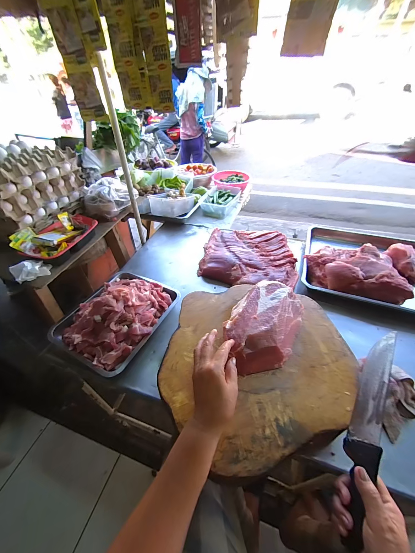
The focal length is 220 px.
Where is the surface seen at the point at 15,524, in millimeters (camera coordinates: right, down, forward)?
(-768, 990, 861)

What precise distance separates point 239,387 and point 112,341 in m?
0.323

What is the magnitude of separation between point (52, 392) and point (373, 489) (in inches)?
52.14

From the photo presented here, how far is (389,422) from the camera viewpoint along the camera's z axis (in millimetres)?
460

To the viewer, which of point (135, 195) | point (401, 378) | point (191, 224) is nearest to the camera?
point (401, 378)

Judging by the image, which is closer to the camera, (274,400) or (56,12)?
(274,400)

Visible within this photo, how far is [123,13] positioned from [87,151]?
82.5cm

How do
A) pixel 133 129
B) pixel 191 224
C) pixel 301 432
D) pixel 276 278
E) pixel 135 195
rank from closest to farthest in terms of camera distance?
1. pixel 301 432
2. pixel 276 278
3. pixel 135 195
4. pixel 191 224
5. pixel 133 129

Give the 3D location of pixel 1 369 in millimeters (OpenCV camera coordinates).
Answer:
(-883, 399, 925)

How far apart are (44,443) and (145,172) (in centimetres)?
144.0

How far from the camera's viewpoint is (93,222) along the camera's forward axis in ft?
2.352

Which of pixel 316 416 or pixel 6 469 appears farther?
pixel 6 469

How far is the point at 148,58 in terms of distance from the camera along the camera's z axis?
0.525 m

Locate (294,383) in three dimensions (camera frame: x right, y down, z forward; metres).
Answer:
(0.170, 0.211, 0.437)

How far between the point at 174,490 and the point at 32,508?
112.7cm

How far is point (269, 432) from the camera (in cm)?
37.9

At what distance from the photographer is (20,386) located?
1.010 metres

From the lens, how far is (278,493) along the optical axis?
876 millimetres

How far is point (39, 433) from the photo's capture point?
100.2cm

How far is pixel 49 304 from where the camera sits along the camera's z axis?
84.3 centimetres

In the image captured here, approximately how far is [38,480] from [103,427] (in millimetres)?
310

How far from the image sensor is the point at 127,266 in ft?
2.776

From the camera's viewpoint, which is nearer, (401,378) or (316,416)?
(316,416)
